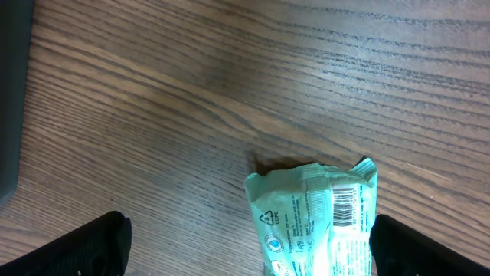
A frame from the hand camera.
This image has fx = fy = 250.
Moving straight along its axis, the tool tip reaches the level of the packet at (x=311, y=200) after 0.050 m.
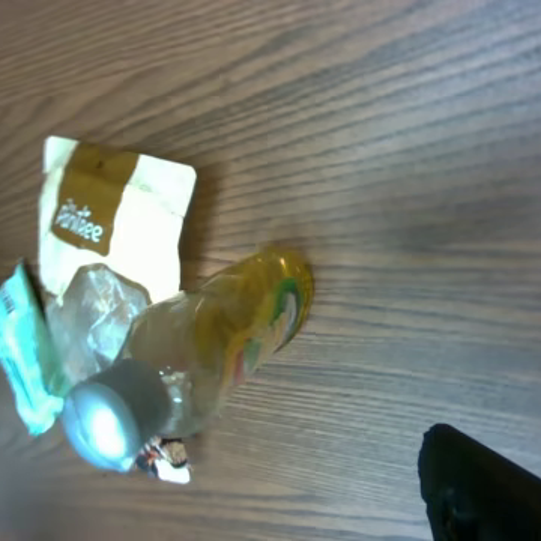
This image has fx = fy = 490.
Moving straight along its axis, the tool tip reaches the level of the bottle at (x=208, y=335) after 0.092 m.
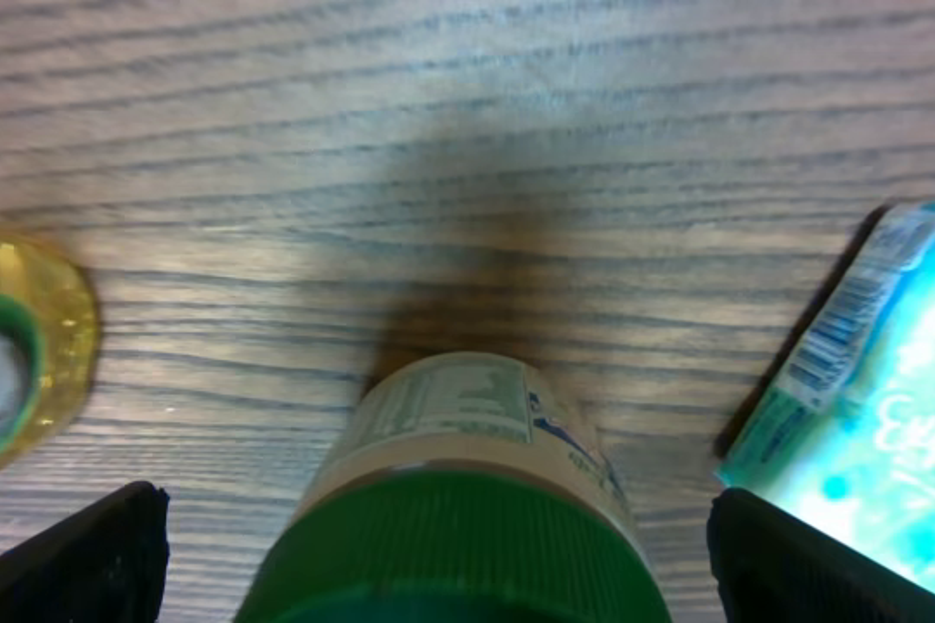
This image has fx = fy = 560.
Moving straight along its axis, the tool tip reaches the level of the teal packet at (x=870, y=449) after 0.018 m.
